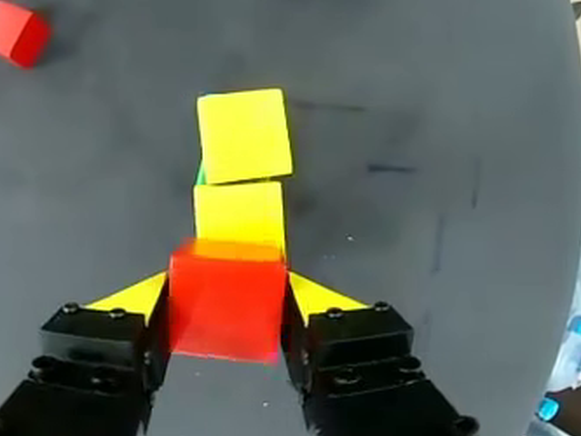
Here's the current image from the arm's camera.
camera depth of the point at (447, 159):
24.3 cm.
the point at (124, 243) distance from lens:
20.0 cm.
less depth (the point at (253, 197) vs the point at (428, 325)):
The point at (253, 197).
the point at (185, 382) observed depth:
22.0 cm.
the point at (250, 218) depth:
12.5 cm.
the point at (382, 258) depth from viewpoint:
23.9 cm.
